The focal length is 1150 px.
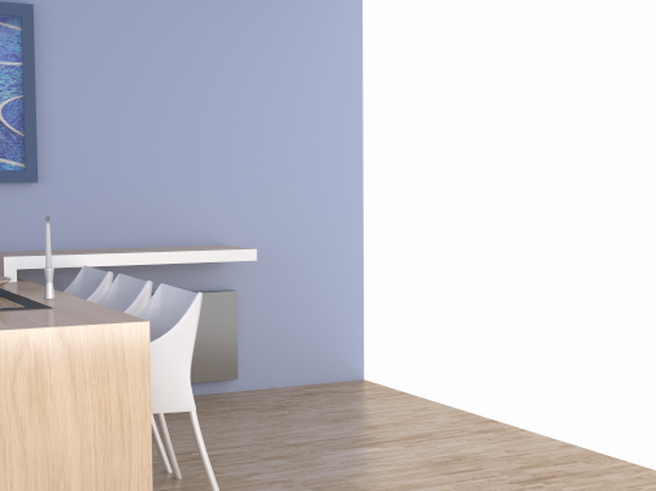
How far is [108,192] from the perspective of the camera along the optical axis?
6225mm

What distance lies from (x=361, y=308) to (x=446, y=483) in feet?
8.23

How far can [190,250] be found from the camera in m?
6.05

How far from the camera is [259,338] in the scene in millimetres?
6647

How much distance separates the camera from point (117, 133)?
20.4 feet

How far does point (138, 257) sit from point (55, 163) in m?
0.73

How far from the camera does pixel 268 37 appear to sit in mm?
6590

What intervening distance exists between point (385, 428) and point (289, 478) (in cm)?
104

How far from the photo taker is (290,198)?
669 cm

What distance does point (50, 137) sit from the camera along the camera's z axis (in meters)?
6.08

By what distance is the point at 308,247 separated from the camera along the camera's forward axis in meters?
6.76

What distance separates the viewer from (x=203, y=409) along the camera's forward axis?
6.07 metres

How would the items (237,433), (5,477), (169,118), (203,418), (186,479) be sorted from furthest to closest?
1. (169,118)
2. (203,418)
3. (237,433)
4. (186,479)
5. (5,477)

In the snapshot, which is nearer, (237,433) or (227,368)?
(237,433)

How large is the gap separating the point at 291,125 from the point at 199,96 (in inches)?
22.7

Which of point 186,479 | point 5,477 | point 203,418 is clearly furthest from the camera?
point 203,418

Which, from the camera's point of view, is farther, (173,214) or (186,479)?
(173,214)

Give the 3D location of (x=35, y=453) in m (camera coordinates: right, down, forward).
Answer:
(-0.95, 0.68, 3.77)

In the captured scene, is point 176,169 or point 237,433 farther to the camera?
point 176,169

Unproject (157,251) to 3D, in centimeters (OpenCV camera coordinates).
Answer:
(-87, 3, 595)

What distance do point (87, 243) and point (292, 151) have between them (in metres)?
1.30

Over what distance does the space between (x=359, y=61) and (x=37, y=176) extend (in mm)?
2024

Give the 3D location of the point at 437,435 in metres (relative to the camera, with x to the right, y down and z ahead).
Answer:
(0.51, 0.89, 5.37)
